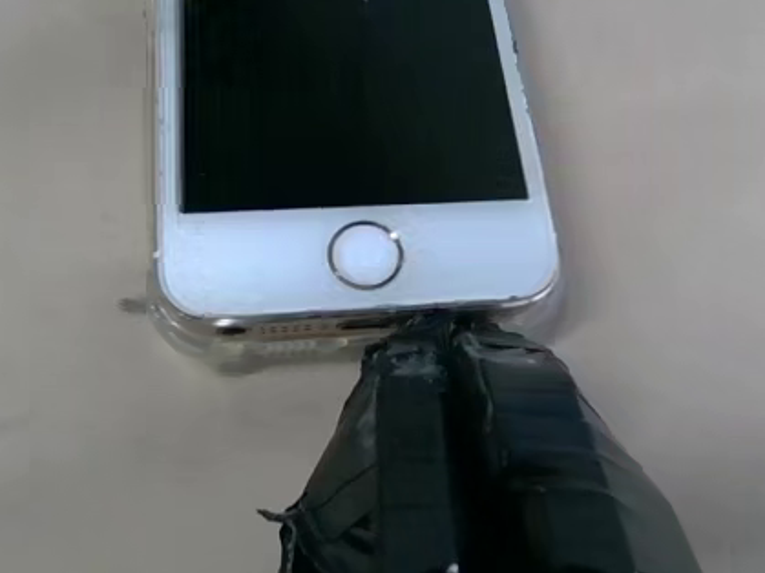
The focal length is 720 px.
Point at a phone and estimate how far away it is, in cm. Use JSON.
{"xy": [349, 187], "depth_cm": 10.1}
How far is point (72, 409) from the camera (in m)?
0.097
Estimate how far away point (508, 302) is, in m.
0.099
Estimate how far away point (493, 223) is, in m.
0.101
